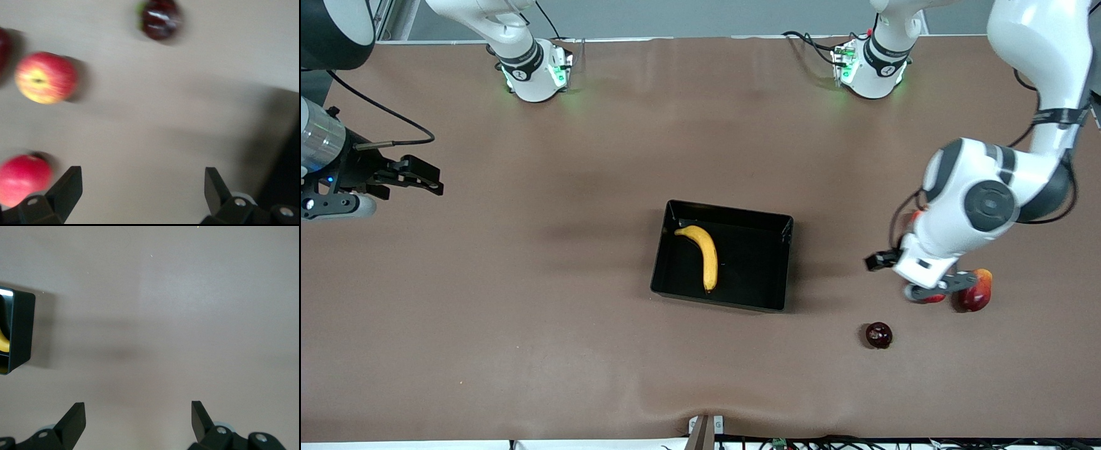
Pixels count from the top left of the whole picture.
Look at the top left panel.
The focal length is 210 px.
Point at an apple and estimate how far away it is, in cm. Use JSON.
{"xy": [46, 77], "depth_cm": 27.6}
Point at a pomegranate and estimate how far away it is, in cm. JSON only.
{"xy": [19, 180], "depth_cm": 30.5}
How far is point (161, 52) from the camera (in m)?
0.32
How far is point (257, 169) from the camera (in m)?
0.34
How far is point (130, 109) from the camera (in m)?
0.34
